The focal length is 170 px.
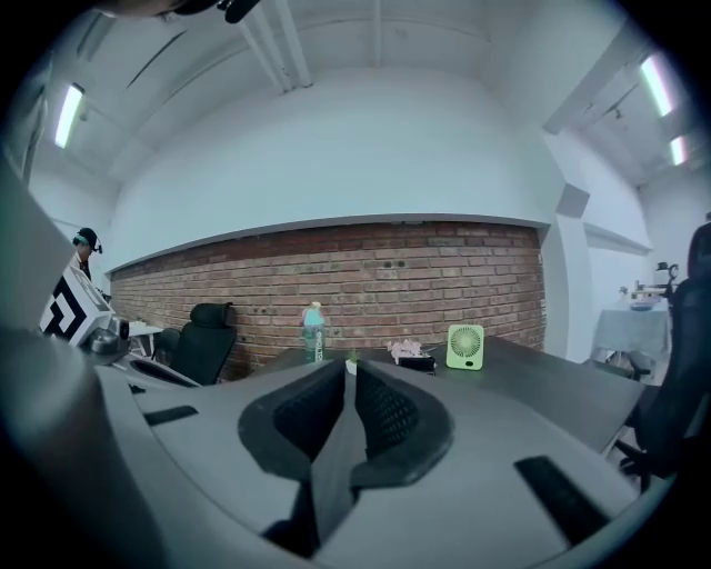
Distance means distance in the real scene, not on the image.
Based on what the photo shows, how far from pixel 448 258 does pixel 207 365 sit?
1.401 m

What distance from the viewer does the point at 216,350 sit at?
0.687 meters

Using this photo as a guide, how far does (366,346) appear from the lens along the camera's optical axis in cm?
86.5

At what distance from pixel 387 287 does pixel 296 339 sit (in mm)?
590

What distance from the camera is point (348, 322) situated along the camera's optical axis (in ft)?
2.903

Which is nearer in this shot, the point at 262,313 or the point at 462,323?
the point at 462,323

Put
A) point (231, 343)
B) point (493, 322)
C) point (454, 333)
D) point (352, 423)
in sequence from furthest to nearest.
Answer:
point (493, 322)
point (231, 343)
point (454, 333)
point (352, 423)

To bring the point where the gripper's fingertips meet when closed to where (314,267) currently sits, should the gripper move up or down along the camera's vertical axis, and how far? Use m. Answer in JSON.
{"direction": "up", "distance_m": 0.129}

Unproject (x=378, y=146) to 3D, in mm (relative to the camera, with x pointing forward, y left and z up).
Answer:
(800, -142, 767)

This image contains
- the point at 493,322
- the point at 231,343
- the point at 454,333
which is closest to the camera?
the point at 454,333

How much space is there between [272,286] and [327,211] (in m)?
0.532

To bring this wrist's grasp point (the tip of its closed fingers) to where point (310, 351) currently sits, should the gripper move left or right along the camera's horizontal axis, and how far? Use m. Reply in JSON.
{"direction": "left", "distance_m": 0.155}

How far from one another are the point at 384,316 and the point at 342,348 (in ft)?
0.948

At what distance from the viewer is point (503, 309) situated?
0.807 m

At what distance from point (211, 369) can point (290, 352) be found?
41.4cm

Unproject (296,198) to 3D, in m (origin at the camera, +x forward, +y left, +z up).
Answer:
(0.816, 0.305, 0.439)

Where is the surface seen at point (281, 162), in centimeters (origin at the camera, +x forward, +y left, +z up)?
(84.4, 43.2, 71.2)

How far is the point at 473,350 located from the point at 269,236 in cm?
119.3

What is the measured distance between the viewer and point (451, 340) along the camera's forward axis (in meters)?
0.577

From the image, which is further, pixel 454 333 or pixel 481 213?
pixel 481 213

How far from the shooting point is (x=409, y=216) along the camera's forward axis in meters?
0.794

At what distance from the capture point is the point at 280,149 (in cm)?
85.5

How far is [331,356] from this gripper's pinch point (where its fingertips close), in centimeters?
75.5

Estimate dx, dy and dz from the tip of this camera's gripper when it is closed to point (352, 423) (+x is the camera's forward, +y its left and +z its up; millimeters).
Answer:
(216, -5, -282)

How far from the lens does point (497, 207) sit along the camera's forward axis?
2.369ft

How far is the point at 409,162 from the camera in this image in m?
0.779
